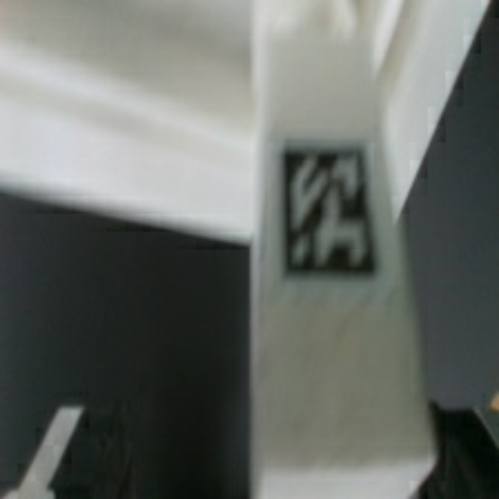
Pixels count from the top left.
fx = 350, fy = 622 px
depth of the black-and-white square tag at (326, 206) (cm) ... 8.1
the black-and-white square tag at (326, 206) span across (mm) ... 19
